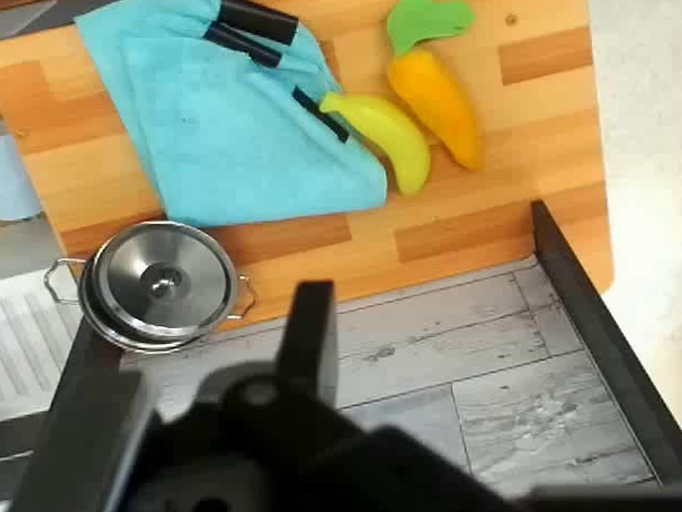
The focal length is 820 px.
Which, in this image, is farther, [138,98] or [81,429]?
[138,98]

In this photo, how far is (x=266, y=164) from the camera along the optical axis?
0.54m

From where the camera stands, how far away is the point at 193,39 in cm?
50.2

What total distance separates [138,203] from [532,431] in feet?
1.03

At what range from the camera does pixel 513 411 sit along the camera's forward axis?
469mm

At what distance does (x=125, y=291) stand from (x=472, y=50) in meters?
0.29

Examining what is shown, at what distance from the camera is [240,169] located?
54.6 centimetres

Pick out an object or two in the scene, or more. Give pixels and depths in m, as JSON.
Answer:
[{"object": "lidded metal pot", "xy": [160, 282], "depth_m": 0.582}, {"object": "yellow banana", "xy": [385, 138], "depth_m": 0.525}]

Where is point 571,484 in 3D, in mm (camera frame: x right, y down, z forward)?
(118, 117, 412)

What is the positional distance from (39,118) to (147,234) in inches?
4.06

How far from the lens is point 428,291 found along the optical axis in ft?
1.98

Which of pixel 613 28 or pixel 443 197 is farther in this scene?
pixel 613 28

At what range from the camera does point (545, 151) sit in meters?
0.56

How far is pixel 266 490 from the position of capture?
0.11m

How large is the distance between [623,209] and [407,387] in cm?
80.2

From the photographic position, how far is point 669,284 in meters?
1.27

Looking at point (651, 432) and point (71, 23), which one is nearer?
point (651, 432)

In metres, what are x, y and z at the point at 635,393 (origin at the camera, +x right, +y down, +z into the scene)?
(0.155, 0.072, 0.419)
